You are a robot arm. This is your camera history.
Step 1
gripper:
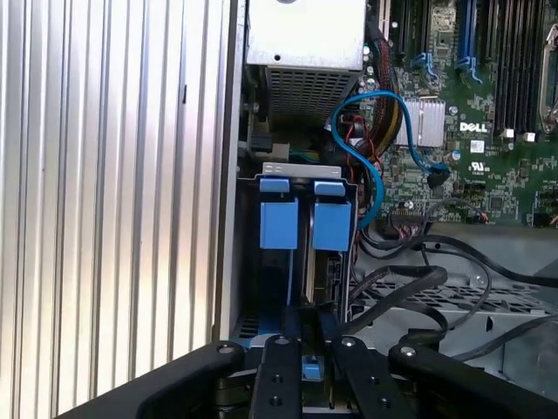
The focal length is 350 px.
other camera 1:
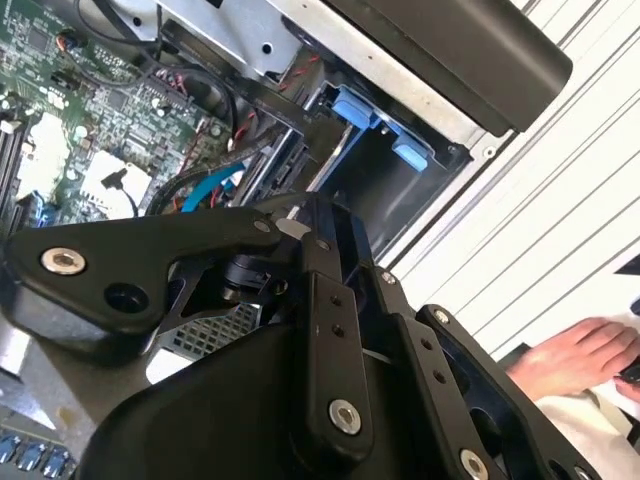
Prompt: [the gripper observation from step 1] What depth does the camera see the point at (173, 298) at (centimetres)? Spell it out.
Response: thirty-four centimetres

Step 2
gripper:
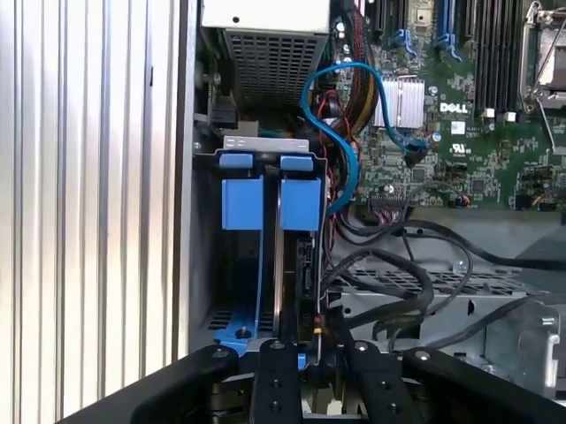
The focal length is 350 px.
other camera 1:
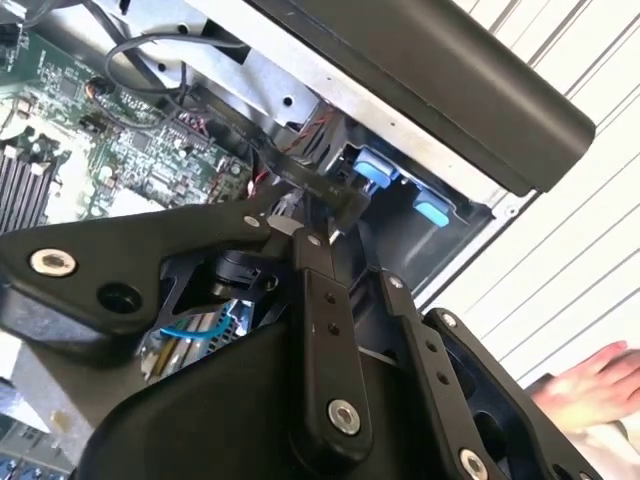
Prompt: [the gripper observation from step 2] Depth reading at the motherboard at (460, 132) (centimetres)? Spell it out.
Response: thirty-two centimetres

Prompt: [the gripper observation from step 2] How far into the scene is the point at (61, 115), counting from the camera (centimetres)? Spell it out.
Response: thirty-two centimetres

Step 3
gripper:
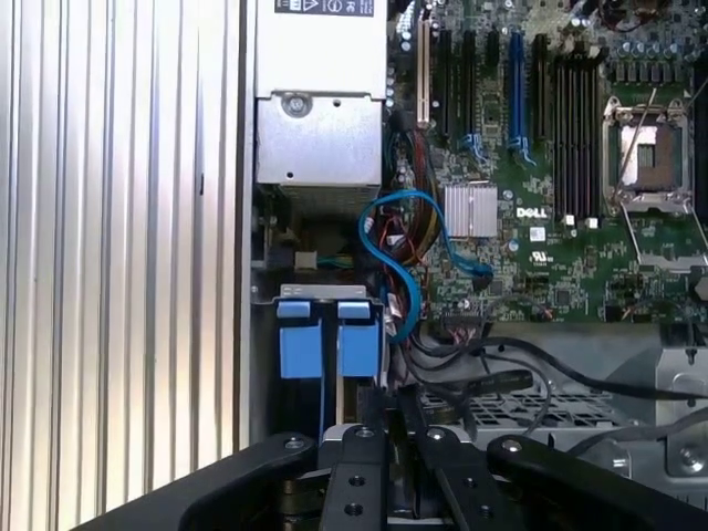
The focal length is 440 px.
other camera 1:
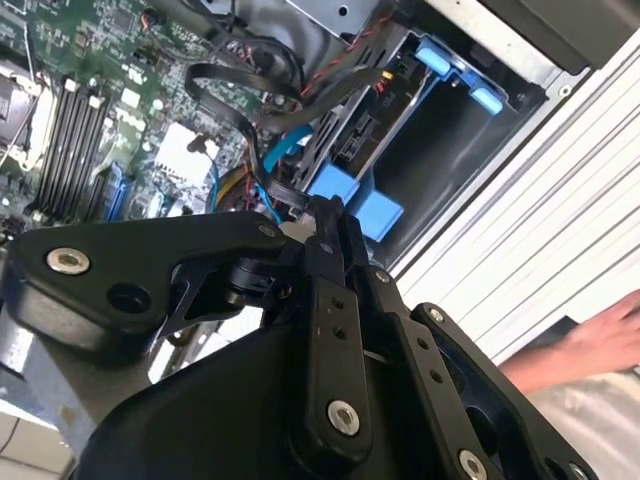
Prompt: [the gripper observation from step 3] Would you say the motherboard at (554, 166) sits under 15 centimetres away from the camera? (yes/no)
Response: no

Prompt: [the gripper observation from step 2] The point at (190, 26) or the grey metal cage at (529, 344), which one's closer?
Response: the point at (190, 26)

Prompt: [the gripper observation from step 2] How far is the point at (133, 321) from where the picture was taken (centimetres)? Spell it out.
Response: thirty-three centimetres

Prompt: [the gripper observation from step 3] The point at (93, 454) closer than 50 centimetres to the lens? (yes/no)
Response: yes

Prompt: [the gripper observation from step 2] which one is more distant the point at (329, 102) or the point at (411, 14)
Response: the point at (411, 14)

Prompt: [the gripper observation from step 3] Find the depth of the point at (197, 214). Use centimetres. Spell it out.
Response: thirty-seven centimetres

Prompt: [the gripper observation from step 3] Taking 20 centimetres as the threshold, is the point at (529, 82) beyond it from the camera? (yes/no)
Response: yes

